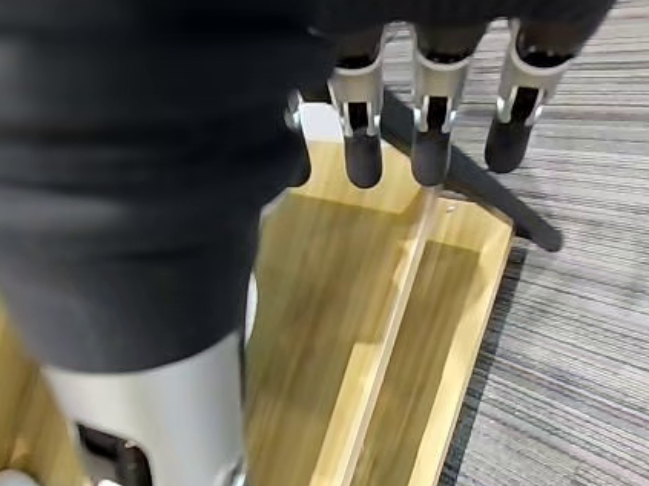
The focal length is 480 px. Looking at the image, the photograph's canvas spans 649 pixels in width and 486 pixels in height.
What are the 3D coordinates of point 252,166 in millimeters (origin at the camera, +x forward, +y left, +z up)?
(53, 8, 8)

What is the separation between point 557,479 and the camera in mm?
550

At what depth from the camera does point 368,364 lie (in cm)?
41.2

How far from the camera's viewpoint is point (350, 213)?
17.68 inches

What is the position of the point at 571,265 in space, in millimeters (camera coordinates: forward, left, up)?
(606, -316, -30)

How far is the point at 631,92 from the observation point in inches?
24.12

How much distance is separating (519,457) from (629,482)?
0.119 meters

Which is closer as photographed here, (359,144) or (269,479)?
(359,144)

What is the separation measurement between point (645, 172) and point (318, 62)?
653 millimetres

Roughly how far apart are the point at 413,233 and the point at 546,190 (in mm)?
332

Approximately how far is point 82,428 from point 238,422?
18 mm

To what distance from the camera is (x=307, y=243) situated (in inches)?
18.64

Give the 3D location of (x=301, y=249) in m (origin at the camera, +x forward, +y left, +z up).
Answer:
(0.476, 0.021, -0.007)

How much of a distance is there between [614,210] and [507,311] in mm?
180

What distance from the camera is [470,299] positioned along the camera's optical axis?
57.1cm

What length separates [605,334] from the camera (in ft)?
1.845

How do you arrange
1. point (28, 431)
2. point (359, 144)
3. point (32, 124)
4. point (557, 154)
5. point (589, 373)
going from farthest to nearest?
point (557, 154)
point (589, 373)
point (28, 431)
point (359, 144)
point (32, 124)

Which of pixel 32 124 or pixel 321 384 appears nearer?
pixel 32 124

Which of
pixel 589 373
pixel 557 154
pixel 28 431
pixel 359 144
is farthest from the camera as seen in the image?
pixel 557 154

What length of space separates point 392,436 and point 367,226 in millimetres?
295

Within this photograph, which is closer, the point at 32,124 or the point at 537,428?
the point at 32,124

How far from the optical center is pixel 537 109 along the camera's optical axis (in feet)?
0.503

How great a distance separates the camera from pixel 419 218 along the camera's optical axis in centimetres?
41.2
